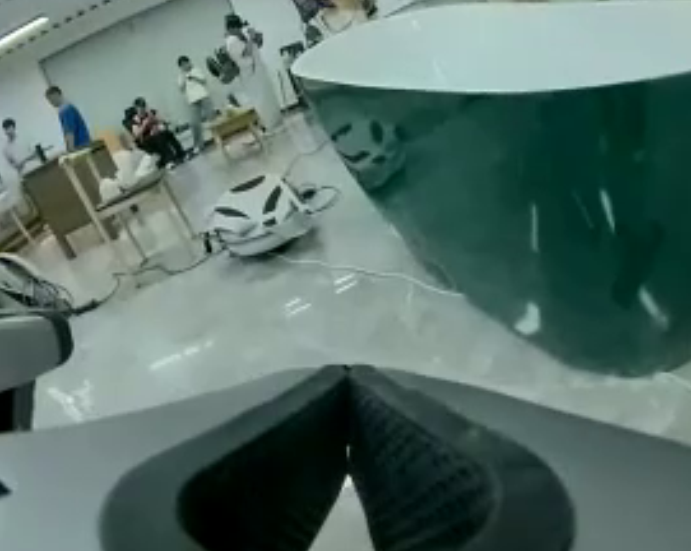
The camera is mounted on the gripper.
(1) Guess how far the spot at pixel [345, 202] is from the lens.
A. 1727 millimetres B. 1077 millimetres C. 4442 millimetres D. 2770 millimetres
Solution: A
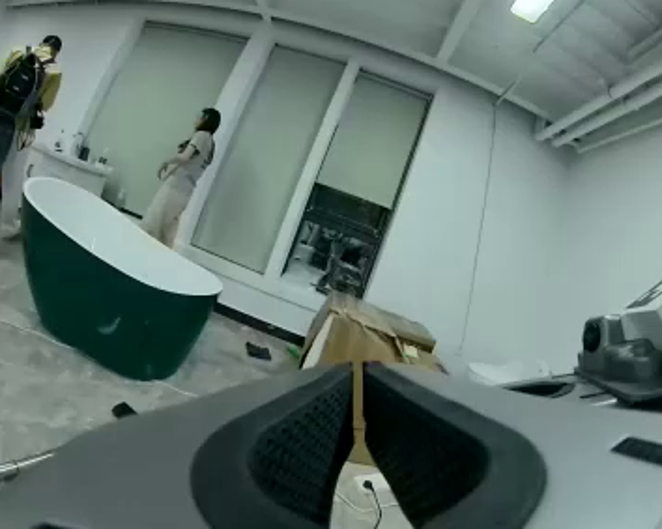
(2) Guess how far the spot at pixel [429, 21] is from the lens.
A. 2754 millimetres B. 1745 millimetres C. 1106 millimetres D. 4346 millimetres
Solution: B
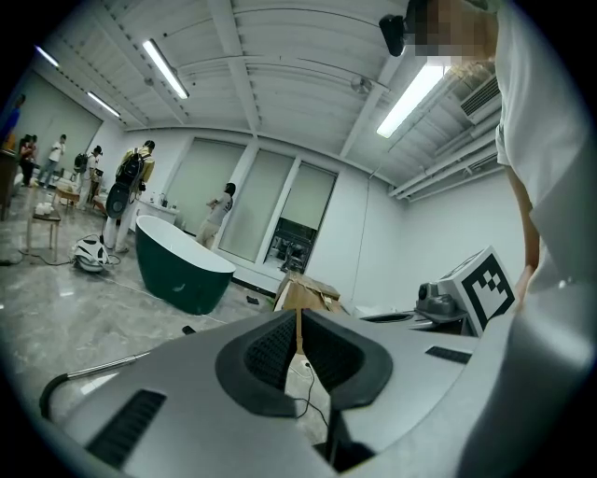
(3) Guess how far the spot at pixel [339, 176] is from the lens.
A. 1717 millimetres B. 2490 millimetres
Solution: B
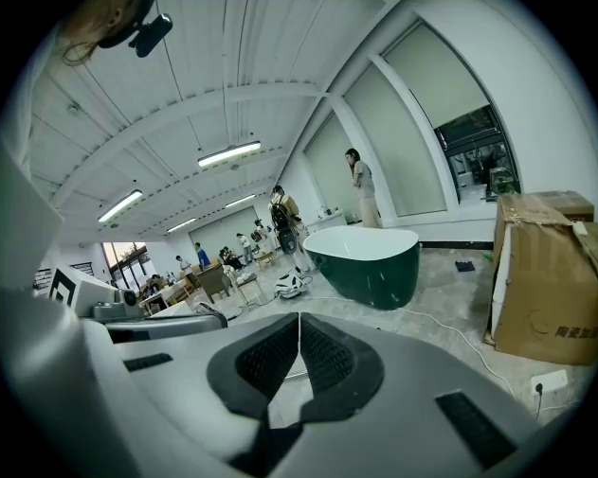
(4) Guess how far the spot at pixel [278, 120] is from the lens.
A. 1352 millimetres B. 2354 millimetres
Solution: B
